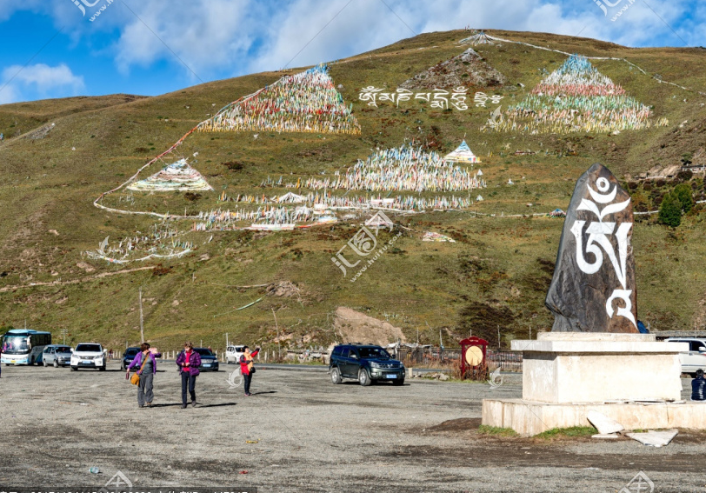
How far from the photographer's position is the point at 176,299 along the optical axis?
6789 centimetres

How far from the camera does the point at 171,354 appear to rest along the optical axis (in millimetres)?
57956

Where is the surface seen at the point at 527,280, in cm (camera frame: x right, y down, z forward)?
(1527, 297, 6807)

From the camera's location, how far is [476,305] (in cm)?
6288

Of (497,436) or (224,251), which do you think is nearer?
(497,436)

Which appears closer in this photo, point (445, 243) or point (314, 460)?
point (314, 460)

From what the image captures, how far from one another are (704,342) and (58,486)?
107 feet

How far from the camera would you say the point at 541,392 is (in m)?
14.6

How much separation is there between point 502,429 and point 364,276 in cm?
5131

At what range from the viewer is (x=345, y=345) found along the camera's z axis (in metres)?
34.5

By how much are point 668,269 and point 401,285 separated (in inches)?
1016

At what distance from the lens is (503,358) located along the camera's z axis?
137 ft

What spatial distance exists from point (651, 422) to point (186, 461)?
821cm

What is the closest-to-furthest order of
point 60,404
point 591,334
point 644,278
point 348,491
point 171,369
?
point 348,491 → point 591,334 → point 60,404 → point 171,369 → point 644,278

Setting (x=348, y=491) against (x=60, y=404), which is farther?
(x=60, y=404)

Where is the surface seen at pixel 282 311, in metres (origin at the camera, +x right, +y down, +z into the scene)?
(-5.61, 5.17, 61.92)

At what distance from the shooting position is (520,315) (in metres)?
62.6

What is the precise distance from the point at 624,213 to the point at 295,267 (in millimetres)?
53057

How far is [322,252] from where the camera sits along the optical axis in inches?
2770

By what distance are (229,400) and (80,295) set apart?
2132 inches

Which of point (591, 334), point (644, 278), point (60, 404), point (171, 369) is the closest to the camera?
point (591, 334)

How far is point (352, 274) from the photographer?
66449 millimetres

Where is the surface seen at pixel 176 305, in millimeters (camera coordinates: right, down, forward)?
(-15075, 5042, 66765)
